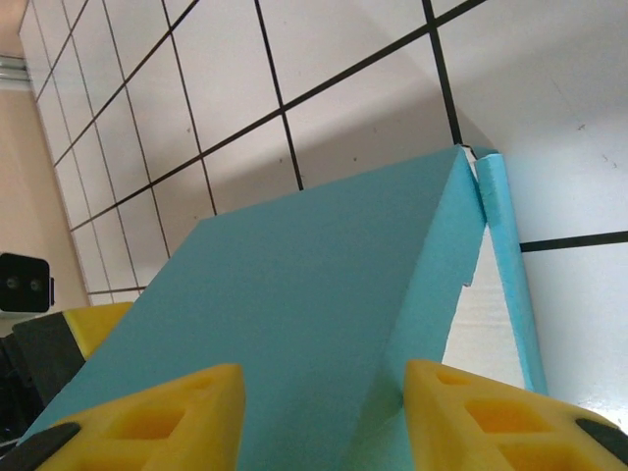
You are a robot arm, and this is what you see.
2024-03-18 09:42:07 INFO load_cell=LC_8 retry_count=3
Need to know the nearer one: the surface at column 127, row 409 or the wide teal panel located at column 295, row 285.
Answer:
The surface at column 127, row 409.
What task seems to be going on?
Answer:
Handling or folding a cardboard box
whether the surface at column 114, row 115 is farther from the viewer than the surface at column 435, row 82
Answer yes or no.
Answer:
Yes.
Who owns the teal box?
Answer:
I can't tell from the photo who owns it.
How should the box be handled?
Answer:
Hold it gently by its edges so the cardboard doesn't bend or tear.
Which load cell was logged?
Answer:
The load cell logged was LC_8.
